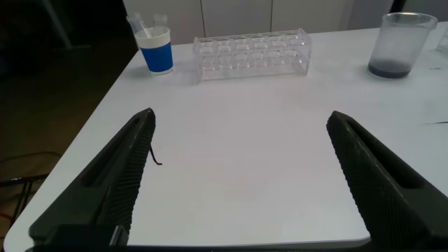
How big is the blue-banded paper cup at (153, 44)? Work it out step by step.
Physical size ≈ 11.0 cm
Opposite edges: (152, 27), (156, 74)
Apparent size = √((156 − 152)² + (74 − 27)²) = 47 px
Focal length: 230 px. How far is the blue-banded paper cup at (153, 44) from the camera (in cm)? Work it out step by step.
Distance from the camera = focal length × physical size ÷ apparent size = 230 × 11.0 ÷ 47 = 53.8 cm
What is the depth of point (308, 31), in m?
1.21
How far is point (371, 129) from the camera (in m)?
0.35
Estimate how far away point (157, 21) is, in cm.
50.5
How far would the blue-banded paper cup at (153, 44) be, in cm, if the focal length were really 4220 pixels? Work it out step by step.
Distance from the camera = focal length × physical size ÷ apparent size = 4220 × 11.0 ÷ 47 = 987.7 cm
